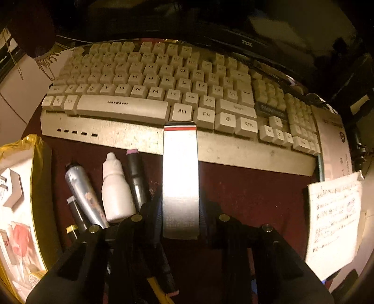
> How wide is the slim silver box at [180, 178] from the gripper's point of view? I need it in cm. Digits only.
2.6
